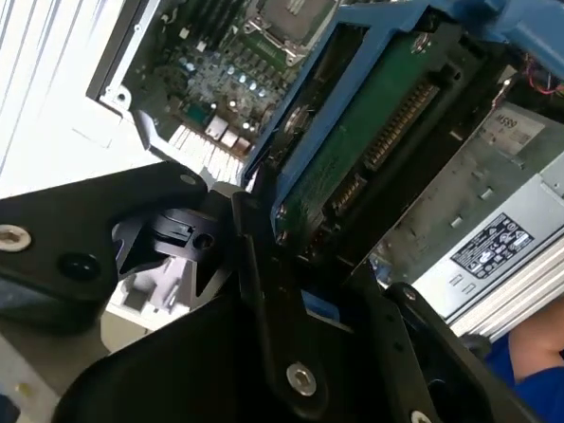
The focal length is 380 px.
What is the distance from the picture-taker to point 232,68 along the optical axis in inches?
16.19

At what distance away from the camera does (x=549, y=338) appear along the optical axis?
2.725 feet

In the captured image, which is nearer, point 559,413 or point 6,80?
point 6,80

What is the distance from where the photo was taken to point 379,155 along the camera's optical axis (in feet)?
0.327

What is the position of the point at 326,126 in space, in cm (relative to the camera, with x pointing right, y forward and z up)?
(1.5, 12.6, 2.8)

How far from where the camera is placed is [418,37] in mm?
100

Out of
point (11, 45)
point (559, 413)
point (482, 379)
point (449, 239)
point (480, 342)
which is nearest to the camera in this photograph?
point (482, 379)

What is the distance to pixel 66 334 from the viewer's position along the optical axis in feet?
0.214

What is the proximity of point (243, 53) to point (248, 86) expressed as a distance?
35 mm

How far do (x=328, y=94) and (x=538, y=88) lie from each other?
0.334 m

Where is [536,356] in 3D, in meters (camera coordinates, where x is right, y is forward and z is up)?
(0.563, 0.824, -0.319)

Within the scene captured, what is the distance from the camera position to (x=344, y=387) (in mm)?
79

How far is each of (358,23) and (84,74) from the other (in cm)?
22.5

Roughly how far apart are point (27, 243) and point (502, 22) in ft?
0.345

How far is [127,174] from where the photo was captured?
0.099 metres

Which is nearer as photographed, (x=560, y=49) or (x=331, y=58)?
(x=560, y=49)

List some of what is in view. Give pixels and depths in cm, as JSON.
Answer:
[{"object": "disk", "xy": [374, 131], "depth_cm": 10.1}]

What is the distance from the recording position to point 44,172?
32.1 centimetres
